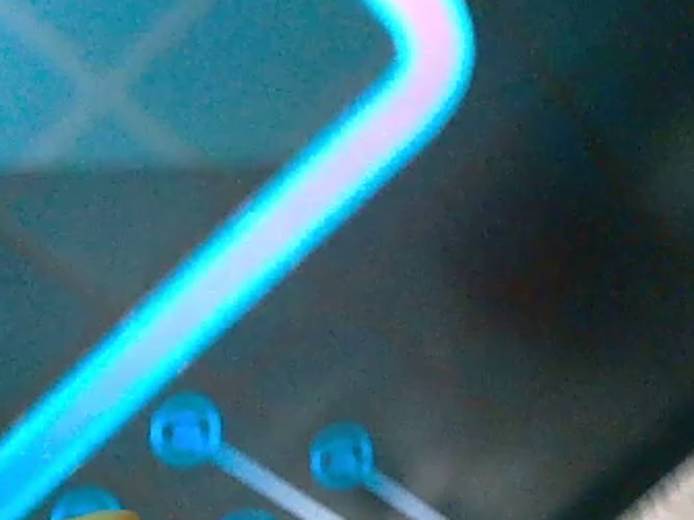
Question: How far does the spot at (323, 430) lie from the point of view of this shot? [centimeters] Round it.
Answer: 21 cm

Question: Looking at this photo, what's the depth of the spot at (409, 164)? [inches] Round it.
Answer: 7 in

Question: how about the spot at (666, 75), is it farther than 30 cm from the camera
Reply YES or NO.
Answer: NO

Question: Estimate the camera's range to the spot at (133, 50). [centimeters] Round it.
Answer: 16 cm

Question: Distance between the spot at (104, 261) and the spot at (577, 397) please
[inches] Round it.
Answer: 5 in

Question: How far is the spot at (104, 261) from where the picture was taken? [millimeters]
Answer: 179 mm

